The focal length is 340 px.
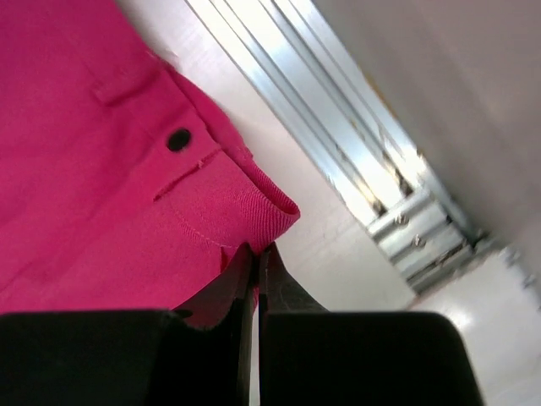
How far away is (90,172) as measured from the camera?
0.897 feet

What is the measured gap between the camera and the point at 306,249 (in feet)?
1.012

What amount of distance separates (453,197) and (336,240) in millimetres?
115

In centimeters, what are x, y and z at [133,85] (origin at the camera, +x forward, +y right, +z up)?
(25.8, -10.8, 9.3)

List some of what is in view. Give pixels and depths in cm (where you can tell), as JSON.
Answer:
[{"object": "dark button", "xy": [178, 139], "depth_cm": 26.1}, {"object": "hem", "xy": [254, 216]}]

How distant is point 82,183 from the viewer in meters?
0.276

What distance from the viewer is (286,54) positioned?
269 millimetres

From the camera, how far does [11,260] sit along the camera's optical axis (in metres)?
0.293

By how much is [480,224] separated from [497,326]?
0.347ft

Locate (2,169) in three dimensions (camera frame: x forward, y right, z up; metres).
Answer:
(0.278, -0.227, 0.030)

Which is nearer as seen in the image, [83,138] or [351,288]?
[83,138]

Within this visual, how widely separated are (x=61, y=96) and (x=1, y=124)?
0.057 m

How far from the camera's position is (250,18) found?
0.858 feet

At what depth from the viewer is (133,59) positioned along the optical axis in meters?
0.256

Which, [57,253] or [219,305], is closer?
[219,305]

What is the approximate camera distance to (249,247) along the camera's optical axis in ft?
0.442

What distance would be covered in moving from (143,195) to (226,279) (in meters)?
0.197
